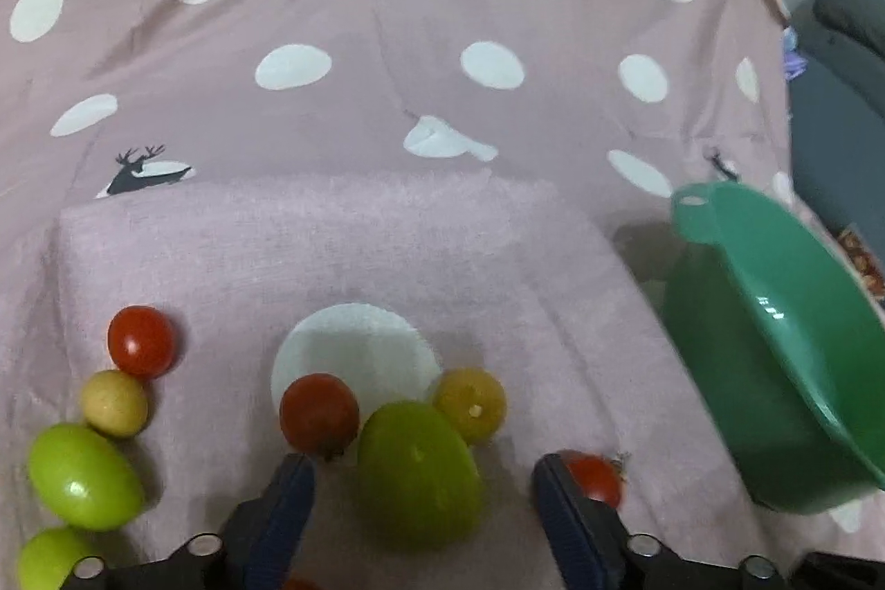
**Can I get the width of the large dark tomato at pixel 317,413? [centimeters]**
2.7 cm

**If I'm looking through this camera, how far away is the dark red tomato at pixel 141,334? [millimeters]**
134 mm

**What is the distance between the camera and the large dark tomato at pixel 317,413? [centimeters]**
13.3 cm

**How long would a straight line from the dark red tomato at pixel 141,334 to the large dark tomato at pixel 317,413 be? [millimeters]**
76 mm

